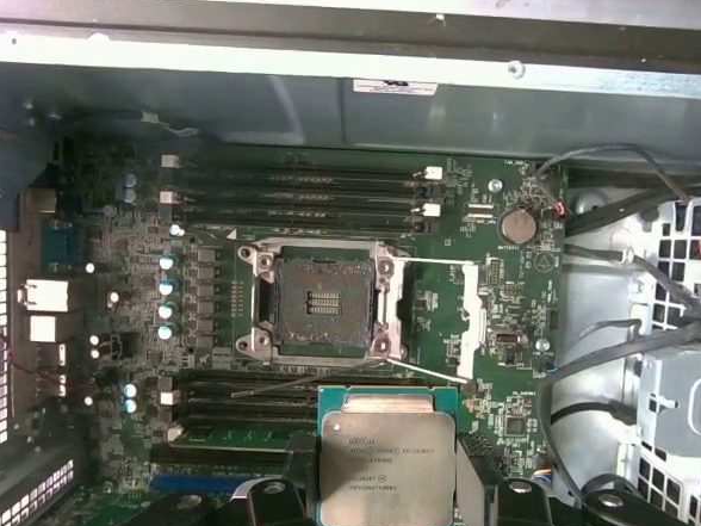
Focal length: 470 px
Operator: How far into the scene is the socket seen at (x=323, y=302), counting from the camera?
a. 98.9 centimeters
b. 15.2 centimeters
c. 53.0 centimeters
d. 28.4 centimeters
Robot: d
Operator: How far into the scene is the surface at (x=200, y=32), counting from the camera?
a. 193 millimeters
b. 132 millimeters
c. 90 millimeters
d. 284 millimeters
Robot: b
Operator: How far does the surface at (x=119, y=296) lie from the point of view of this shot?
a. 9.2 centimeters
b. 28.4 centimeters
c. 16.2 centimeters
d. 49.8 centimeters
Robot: b
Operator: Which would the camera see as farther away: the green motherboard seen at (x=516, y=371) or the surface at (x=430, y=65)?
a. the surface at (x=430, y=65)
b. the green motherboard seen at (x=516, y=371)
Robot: b
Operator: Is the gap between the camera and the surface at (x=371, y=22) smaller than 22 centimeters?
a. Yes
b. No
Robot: a
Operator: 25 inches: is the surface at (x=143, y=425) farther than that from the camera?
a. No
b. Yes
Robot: a
